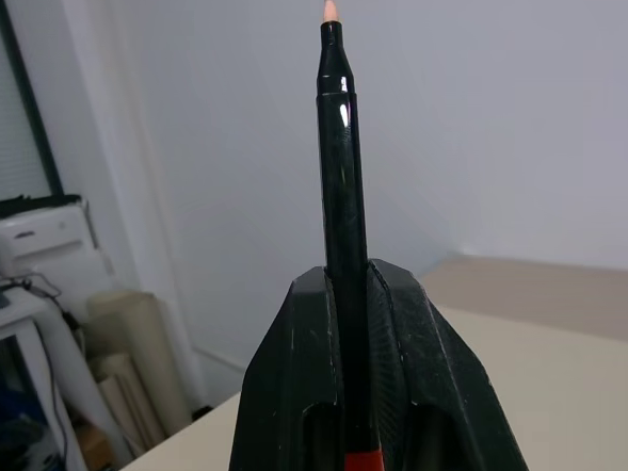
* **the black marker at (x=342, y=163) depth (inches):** 3.7
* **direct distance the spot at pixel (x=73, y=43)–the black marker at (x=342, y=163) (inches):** 46.6
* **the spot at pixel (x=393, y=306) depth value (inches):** 2.9
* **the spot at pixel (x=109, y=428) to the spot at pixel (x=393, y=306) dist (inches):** 47.9
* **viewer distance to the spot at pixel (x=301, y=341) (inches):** 2.7
